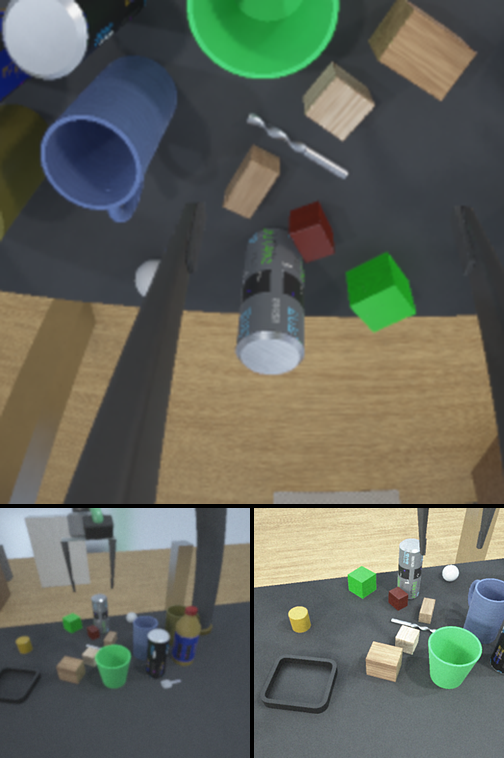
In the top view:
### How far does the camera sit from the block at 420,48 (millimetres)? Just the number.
304

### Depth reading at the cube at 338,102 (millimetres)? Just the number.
347

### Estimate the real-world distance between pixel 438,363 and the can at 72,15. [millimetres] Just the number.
1958

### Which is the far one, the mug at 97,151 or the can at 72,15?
mug

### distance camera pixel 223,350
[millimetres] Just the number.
1899

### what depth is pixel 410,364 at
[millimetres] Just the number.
1910

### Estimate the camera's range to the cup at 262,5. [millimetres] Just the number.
335

